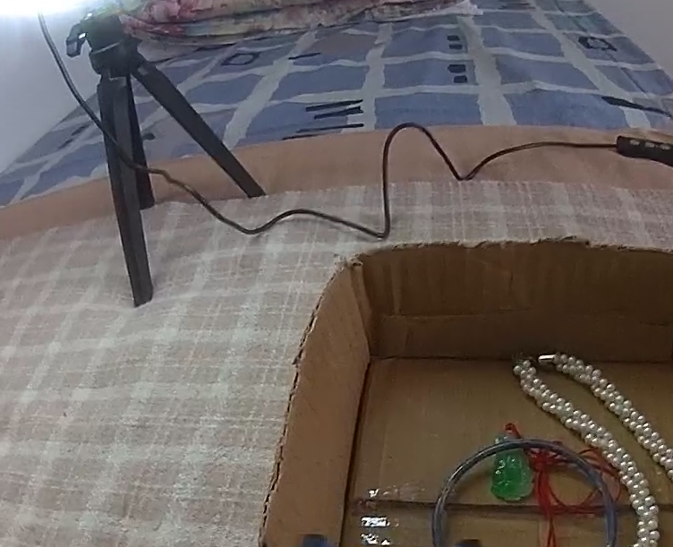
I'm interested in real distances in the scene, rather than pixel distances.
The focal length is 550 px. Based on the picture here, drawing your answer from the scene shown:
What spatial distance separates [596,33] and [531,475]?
90.6 centimetres

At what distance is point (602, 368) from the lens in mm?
232

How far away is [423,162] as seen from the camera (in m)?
0.43

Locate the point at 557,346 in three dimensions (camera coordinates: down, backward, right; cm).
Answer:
(3.1, -23.8, 10.2)

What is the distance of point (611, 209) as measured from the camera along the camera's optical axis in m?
0.35

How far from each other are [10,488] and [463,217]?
32.3cm

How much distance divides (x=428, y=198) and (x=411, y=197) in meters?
0.01

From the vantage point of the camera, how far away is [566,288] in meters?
0.23

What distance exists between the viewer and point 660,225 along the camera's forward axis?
32.8 cm

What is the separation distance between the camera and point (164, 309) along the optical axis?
0.34m

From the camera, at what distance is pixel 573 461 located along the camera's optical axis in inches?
7.61

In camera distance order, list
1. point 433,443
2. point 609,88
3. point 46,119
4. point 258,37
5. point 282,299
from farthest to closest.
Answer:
1. point 258,37
2. point 46,119
3. point 609,88
4. point 282,299
5. point 433,443

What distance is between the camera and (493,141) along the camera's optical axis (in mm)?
449

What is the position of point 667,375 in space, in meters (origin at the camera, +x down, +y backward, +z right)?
(0.041, -0.221, 0.154)

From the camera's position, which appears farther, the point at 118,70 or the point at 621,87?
the point at 621,87

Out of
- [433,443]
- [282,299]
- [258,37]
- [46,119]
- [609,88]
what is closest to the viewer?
[433,443]

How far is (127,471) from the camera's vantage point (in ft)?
0.80

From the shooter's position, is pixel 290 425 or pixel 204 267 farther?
pixel 204 267

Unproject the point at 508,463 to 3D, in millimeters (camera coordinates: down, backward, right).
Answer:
(73, -200, 68)

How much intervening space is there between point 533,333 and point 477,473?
0.07 m

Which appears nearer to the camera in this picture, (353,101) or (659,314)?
(659,314)

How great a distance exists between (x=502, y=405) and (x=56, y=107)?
39.52 inches

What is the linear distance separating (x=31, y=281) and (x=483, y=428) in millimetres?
377
